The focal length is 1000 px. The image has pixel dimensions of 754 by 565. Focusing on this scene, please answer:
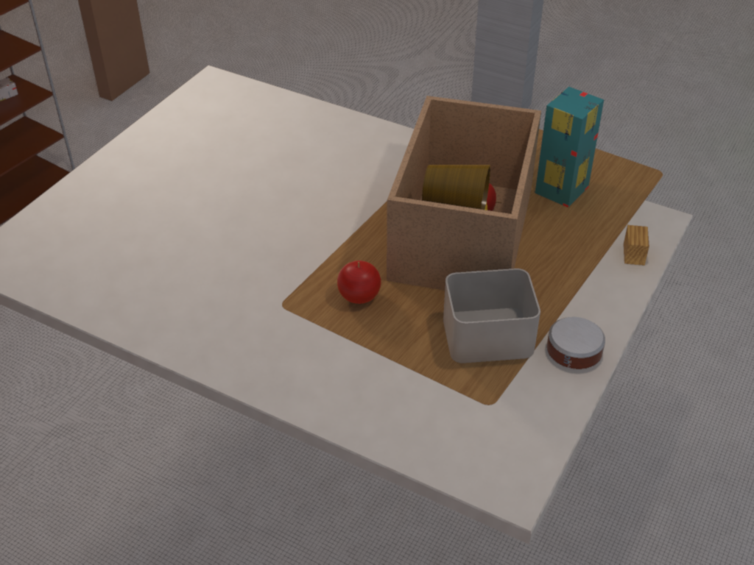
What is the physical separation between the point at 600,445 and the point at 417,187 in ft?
3.134

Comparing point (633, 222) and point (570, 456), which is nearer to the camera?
point (570, 456)

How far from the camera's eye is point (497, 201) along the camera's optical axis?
173.8cm

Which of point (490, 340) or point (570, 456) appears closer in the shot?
point (570, 456)

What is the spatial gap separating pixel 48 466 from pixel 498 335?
52.12 inches

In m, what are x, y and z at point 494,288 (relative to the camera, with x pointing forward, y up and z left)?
(1.564, -0.010, -0.184)

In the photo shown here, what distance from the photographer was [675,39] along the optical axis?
3771 millimetres

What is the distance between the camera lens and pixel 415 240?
1.574 meters

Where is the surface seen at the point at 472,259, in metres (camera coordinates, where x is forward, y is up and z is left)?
(1.572, 0.036, -0.150)

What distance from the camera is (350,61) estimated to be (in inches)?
144.07

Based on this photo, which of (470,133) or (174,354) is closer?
(174,354)

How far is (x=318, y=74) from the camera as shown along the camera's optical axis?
3.593 m

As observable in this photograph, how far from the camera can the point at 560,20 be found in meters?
3.876

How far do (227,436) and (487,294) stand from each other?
1.045 meters

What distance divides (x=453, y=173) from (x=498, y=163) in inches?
9.41

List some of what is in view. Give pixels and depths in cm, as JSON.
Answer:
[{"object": "box", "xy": [568, 146], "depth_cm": 170.8}, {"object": "cup", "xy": [457, 185], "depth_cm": 157.0}]

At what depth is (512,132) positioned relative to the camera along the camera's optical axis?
5.712ft

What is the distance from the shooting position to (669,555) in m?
2.160
